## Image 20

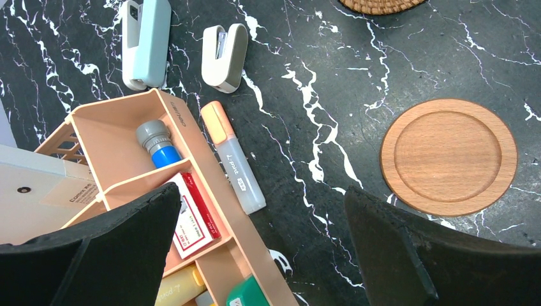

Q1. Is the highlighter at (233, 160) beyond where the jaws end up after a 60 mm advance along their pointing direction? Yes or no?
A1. Yes

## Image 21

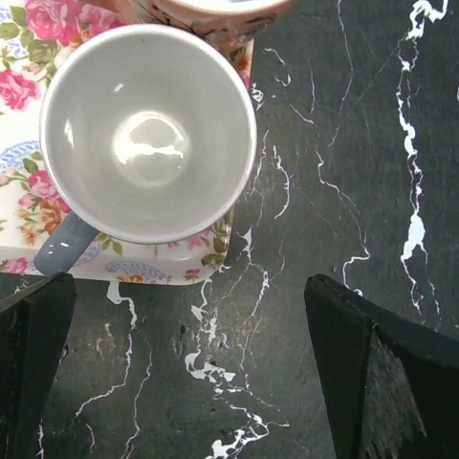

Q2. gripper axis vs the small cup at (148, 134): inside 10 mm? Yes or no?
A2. No

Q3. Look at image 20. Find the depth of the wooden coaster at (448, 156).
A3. Approximately 207 mm

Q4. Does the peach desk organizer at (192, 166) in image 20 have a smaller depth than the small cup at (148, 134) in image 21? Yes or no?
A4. No

